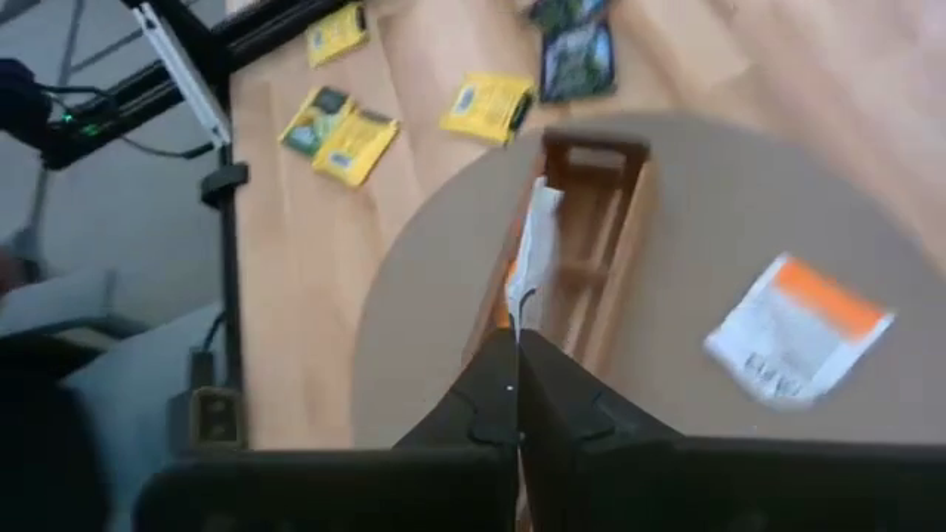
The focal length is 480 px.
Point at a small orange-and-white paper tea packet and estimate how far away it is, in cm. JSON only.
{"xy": [800, 330], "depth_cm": 27.6}
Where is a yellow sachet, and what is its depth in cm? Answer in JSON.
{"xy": [494, 101], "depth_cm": 41.9}
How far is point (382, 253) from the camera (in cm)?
40.6
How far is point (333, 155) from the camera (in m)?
0.46
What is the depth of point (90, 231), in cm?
190.5
